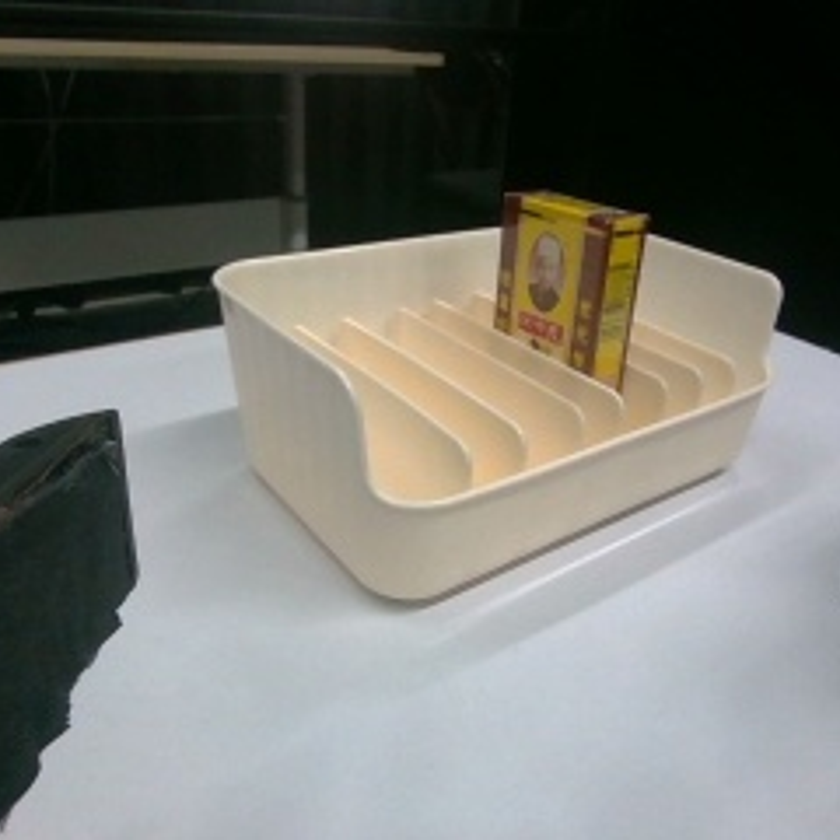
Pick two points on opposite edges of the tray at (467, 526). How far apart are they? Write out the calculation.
True size ~ 23.9 cm
Opposite edges: (246, 441), (766, 374)
Size in pixels = sqrt((766 - 246)**2 + (441 - 374)**2) = 524 px
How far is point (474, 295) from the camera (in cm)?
39.8
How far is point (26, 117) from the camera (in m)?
1.69
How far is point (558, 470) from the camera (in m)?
0.28
